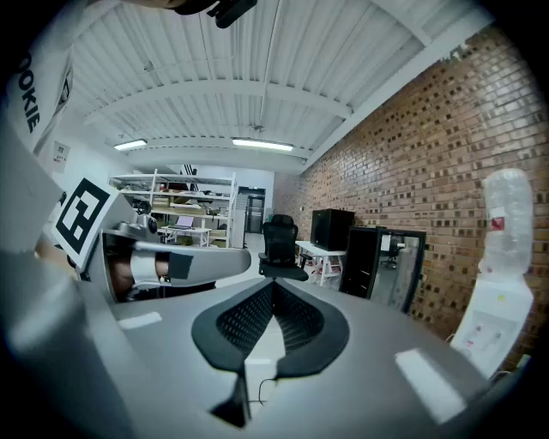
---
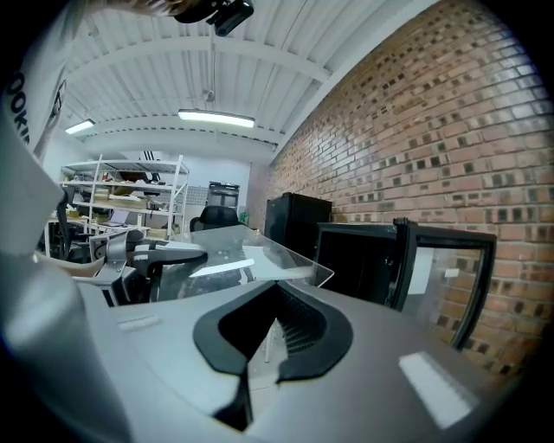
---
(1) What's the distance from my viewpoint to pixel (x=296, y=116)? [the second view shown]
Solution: 1.90 meters
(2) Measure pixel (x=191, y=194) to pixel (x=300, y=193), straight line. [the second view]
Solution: 2.83 meters
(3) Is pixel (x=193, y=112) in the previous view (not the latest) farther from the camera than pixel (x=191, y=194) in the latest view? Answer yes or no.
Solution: No
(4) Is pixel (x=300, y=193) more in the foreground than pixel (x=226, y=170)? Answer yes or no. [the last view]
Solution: Yes
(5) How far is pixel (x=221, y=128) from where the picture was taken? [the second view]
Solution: 2.18 meters
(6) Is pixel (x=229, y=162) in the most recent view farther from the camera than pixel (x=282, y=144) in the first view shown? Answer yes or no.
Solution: Yes
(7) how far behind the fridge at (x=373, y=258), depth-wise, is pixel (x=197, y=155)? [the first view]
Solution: 2.22 meters
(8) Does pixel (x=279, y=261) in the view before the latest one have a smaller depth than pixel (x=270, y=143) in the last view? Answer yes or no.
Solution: Yes
